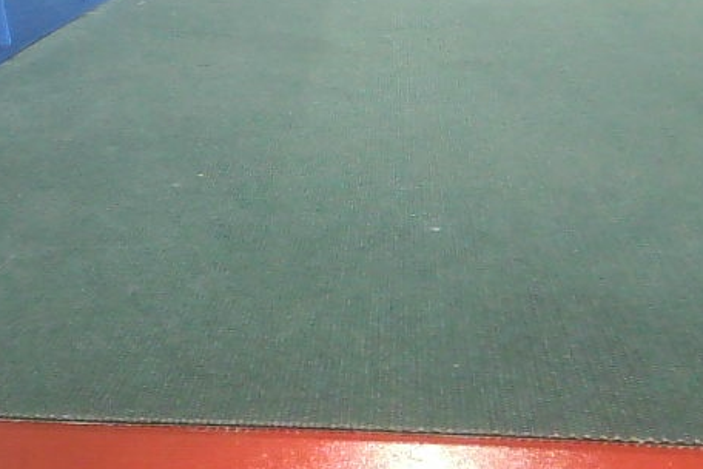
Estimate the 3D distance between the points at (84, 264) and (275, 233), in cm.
9.5
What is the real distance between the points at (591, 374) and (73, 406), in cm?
19.1
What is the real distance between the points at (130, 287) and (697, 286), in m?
0.26
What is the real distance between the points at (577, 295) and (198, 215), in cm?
20.2
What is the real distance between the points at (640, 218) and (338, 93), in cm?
28.4
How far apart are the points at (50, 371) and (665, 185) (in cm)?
33.8
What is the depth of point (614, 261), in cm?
36.2
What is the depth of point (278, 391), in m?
0.28
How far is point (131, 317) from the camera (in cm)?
32.7
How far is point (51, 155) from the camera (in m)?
0.50
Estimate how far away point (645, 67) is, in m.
0.66
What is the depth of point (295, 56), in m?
0.71
